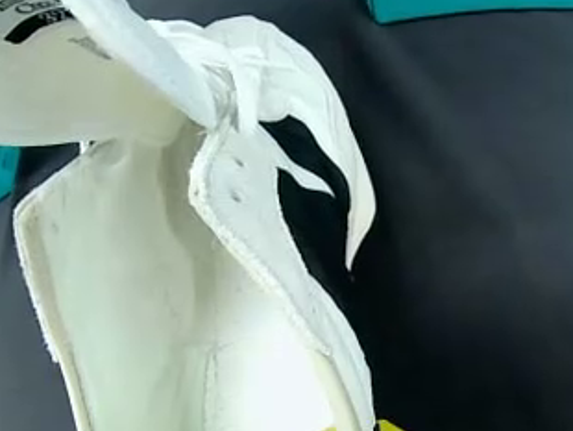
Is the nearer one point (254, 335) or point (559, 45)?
point (254, 335)

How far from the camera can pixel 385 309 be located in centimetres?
20.0

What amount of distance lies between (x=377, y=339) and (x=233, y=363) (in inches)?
3.14

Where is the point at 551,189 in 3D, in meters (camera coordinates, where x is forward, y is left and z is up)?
(0.191, -0.154, 0.021)

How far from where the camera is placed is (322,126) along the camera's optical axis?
0.154 m

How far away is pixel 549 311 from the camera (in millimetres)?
170

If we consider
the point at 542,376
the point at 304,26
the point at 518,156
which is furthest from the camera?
the point at 304,26

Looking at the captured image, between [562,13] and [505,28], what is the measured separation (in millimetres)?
64

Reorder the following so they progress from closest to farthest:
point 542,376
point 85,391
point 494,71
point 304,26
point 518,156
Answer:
point 85,391
point 542,376
point 518,156
point 494,71
point 304,26

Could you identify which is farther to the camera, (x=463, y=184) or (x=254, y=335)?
(x=463, y=184)

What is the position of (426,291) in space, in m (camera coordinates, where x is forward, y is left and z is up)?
(0.196, -0.075, -0.040)

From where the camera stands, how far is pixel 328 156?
15.1 cm

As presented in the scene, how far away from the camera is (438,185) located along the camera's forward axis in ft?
0.701

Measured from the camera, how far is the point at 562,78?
0.695 ft

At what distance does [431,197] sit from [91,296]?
183mm

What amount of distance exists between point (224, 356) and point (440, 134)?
17.7 cm

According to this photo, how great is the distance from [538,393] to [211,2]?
0.416 metres

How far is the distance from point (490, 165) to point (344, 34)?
0.493ft

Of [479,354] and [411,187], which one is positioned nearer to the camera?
[479,354]

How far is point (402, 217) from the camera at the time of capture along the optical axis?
0.214 metres

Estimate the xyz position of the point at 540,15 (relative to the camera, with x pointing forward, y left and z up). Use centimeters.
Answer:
(23.5, -18.9, 17.3)

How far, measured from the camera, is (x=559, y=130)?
20.1 centimetres

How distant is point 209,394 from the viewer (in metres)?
0.165
